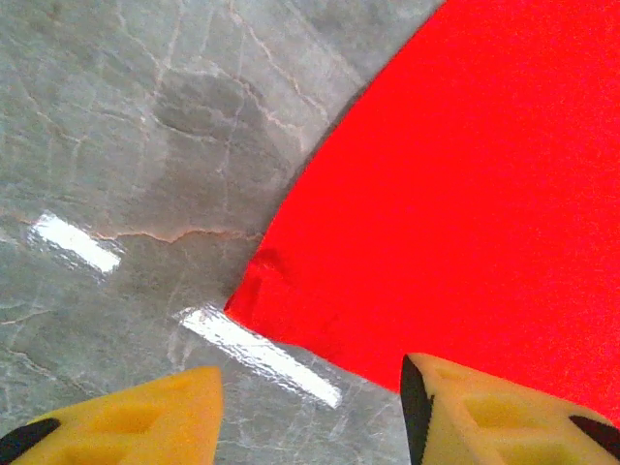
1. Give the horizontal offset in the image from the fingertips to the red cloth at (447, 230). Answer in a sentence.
I need to move sideways to line up with the red cloth, and the move is 47 mm to the right.
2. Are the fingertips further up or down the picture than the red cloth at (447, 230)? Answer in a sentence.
The fingertips are further down in the picture.
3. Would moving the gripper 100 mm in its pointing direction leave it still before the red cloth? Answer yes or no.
No.
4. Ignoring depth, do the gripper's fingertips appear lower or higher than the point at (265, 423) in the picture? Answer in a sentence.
In the picture, the gripper's fingertips appear higher than the point at (265, 423).
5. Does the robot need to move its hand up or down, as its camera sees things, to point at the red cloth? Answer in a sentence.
To line up on the red cloth, the camera view shows the gripper should go up.
